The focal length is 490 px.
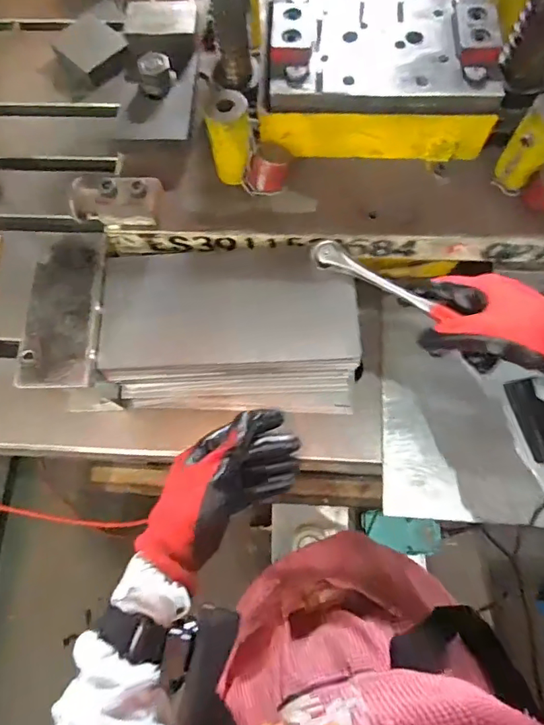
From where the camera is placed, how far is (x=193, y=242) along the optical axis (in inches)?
20.39

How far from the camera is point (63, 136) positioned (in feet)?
2.65

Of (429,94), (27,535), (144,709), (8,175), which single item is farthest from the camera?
(27,535)

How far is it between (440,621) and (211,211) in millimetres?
455

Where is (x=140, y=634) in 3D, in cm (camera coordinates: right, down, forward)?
(-9.1, 18.6, 35.9)

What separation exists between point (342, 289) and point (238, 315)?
0.12m

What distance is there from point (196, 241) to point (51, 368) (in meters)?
0.20

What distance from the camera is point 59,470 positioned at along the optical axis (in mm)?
1662

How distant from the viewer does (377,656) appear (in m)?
0.43

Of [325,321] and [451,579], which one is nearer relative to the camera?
[325,321]

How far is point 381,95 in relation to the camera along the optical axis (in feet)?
1.46

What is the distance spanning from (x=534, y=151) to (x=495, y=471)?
1.123 ft

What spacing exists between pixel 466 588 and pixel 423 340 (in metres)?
1.10

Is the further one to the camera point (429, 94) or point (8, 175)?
point (8, 175)

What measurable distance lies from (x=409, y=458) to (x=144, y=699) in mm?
344

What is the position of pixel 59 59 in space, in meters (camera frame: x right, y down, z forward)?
(-0.336, -0.480, 0.720)

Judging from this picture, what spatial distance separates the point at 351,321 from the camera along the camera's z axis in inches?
19.20

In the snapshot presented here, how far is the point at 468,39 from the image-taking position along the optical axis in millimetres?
447

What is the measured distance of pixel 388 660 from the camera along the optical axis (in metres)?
0.42

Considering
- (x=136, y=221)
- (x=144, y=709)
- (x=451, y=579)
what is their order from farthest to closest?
(x=451, y=579)
(x=136, y=221)
(x=144, y=709)

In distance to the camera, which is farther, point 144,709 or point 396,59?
point 396,59

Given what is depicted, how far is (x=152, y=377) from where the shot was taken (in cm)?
53.1

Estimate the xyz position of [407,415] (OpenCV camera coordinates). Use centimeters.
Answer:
(15.8, 6.0, 58.2)
